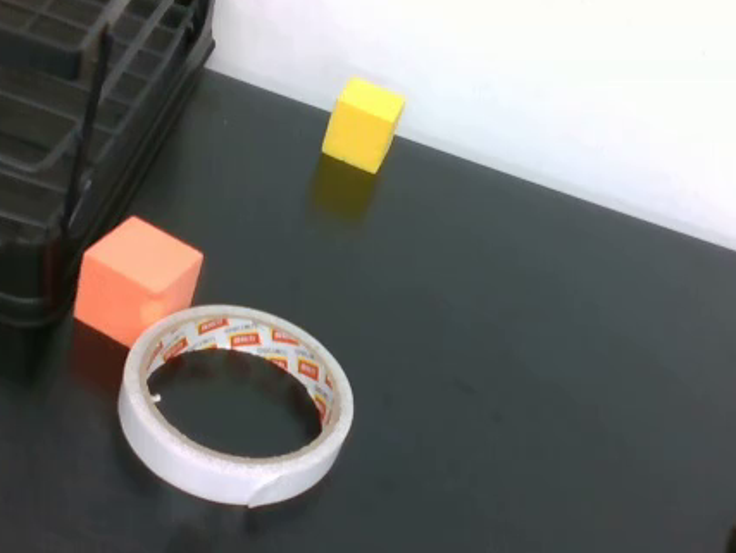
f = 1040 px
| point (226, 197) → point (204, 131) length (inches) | 2.3 |
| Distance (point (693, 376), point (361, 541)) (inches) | 9.6 |
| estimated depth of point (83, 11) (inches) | 24.8 |
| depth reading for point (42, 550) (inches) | 14.5 |
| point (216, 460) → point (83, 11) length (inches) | 13.5 |
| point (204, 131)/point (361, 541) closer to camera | point (361, 541) |
